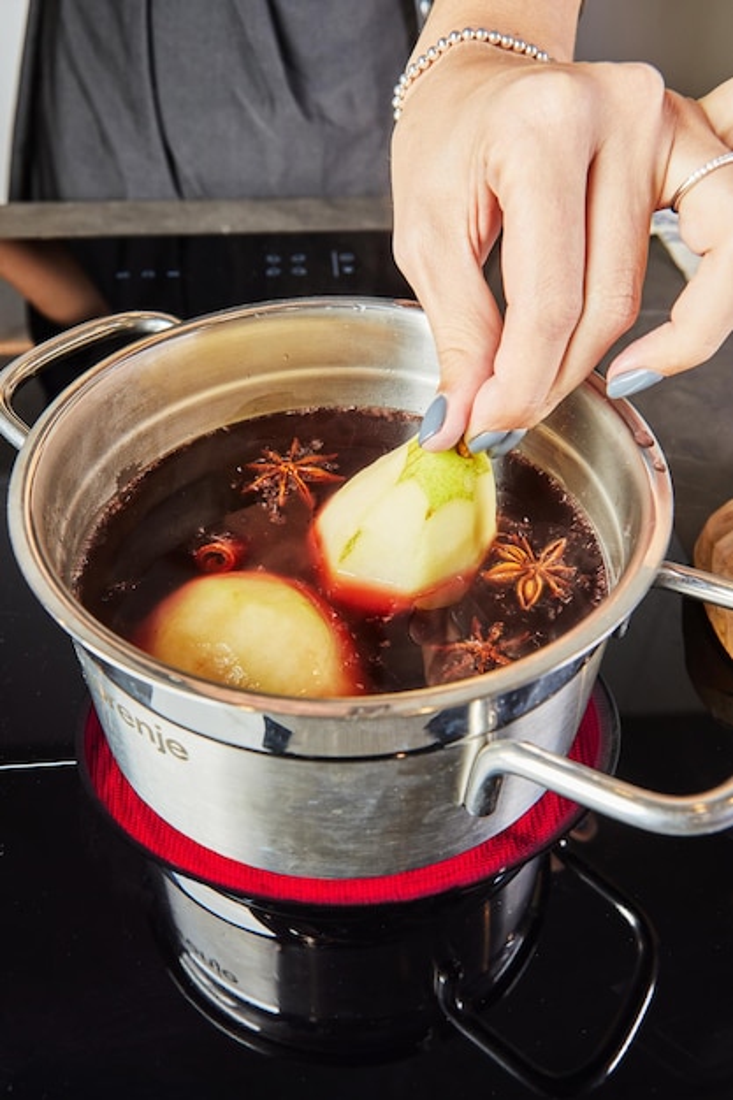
The extra depth of the point at x=343, y=243 over the point at x=34, y=816 is 25 cm.
The point at x=466, y=466 appears at a camera distance of 55 cm.
The star anise at x=531, y=570 lies at a distance from the point at x=466, y=466 of about 4 cm.
distance from the point at x=703, y=867 to the pearl bracelet at x=456, y=41 is roughly 31 cm
The distance from the camera to the star anise at x=531, y=570 is 56 cm.
A string stretched from the point at x=343, y=243 to the point at x=34, y=816 would measure 37 cm.
The distance between the camera and the pearl bracelet comes out to 60 cm.
Judging by eye, the point at x=703, y=867 is 56 cm from the camera.
